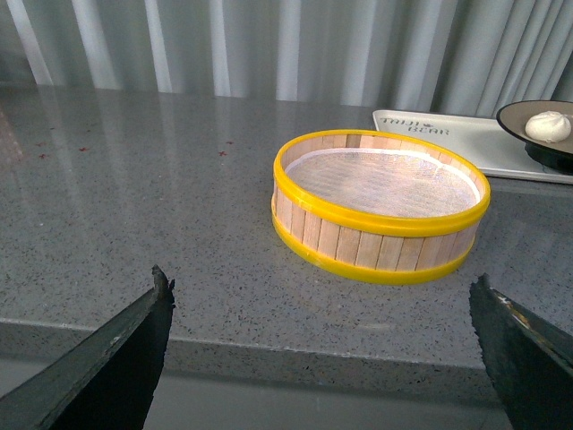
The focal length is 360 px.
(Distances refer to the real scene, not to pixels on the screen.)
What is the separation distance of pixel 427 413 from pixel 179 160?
0.426 m

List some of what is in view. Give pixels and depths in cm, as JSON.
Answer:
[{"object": "bun", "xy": [549, 126], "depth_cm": 52.4}]

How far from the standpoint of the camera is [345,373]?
25.9 centimetres

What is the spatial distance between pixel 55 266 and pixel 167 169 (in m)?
0.210

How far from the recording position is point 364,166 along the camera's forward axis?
45.6 centimetres

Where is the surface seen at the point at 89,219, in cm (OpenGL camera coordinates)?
(-20.9, 0.2, -37.9)

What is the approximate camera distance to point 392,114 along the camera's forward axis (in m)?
0.768

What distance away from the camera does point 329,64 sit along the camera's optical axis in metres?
0.783

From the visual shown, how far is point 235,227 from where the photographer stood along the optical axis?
0.378m

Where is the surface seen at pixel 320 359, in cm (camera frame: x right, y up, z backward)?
(2.5, -9.9, -25.4)

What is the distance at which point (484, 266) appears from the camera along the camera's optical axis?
344mm

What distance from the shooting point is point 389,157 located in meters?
0.462

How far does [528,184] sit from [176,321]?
20.01 inches

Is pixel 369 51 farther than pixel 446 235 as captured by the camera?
Yes

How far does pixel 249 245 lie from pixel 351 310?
12.0 centimetres

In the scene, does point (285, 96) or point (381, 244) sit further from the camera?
point (285, 96)

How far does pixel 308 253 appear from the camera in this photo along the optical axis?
1.081ft
